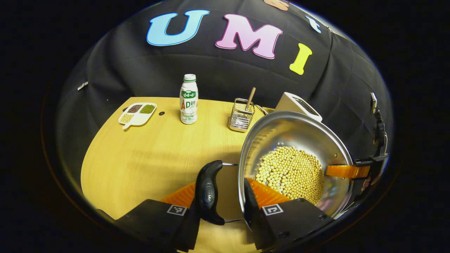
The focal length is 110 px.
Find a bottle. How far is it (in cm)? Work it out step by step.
Location: (188, 99)
Endpoints: (179, 99), (198, 99)
Span in pixels = 198 − 179 = 19 px
Physical span ≈ 6.2 cm
Distance from the camera = focal length × physical span / span in pixels = 110 × 6.2 / 19 = 35.9 cm
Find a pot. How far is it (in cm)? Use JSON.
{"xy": [295, 140], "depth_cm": 24.0}
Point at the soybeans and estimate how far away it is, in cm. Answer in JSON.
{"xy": [291, 174], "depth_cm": 18.6}
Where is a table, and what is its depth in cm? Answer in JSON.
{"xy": [140, 158], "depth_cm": 26.0}
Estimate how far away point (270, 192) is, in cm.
9.5
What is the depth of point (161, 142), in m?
0.328
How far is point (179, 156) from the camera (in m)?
0.304
